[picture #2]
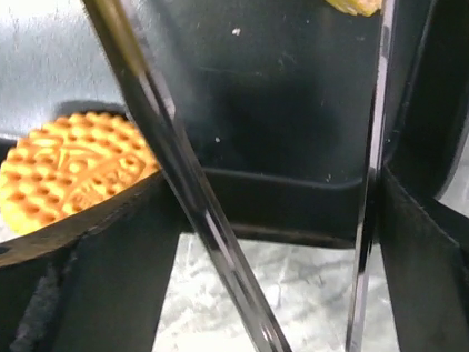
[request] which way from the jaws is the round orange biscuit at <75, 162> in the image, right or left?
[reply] Left
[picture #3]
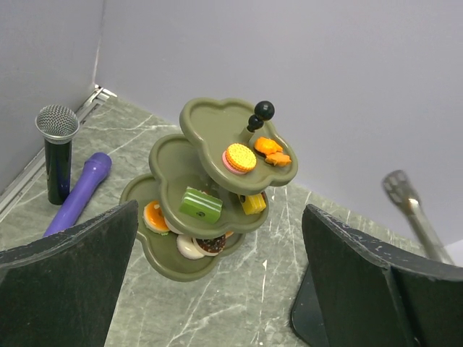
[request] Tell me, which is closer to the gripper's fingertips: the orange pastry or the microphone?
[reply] The microphone
